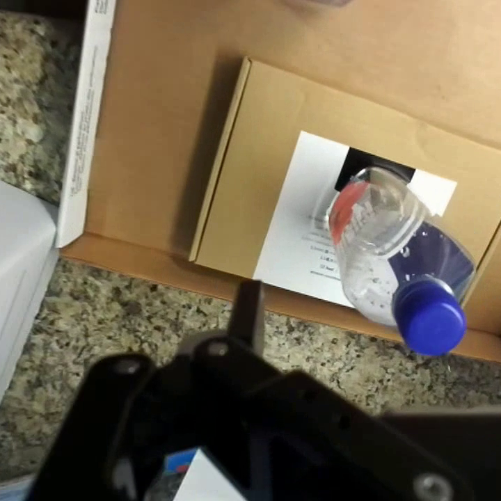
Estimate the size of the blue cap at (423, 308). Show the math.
Real size ≈ 3.6 cm
Edges: (409, 283), (448, 352)
Size in the image = √((448 - 409)² + (352 - 283)²) = 79 px
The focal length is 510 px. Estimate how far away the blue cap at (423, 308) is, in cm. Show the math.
Distance from the camera = focal length × real size / size in the image = 510 × 3.6 / 79 = 23.2 cm
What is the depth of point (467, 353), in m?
0.444
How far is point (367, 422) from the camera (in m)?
0.086
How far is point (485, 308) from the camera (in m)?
0.468
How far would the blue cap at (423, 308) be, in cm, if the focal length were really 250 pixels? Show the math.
Distance from the camera = focal length × real size / size in the image = 250 × 3.6 / 79 = 11.4 cm
